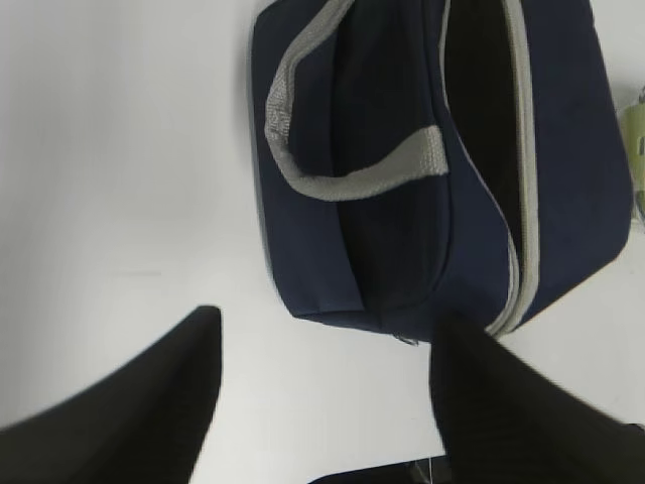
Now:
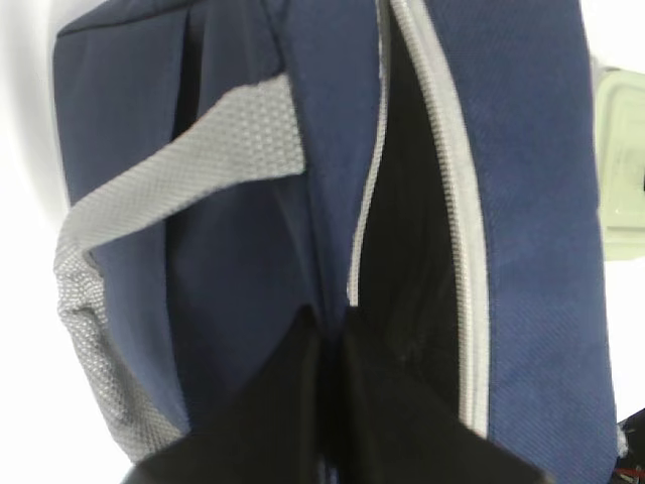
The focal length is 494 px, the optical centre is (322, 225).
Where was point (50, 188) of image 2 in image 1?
[236, 96]
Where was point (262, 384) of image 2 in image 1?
on the gripper
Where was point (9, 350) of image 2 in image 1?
[188, 199]
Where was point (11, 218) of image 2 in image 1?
[208, 110]
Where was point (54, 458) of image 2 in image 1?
[199, 291]
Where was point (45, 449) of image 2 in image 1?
[195, 282]
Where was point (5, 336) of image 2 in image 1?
[187, 188]
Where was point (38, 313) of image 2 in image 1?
[211, 178]
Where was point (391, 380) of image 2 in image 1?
on the gripper
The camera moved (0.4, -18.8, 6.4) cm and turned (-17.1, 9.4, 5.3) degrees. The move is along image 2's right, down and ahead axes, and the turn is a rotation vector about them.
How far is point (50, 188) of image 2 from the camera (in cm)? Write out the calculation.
Match in image 1: (236, 96)
Lens distortion: small
Without the rotation = (236, 96) rotated by (17.1, -9.4, -5.3) degrees = (108, -77)
Parallax in y = -77 − 188 = -265 px
Pixels from centre = -77 − 225 = -302 px
Depth = (focal length × move down − pixels from centre × move ahead) / parallax = (494 × (-18.8) − (-302) × 6.4) / (-265) = (-9287.2 − (-1932.8)) / (-265) = -7354.4 / (-265) = 27.8 cm
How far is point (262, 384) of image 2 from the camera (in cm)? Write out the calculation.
Match in image 1: it moves with the camera, so can't triangulate
Depth ≈ 8.2 cm
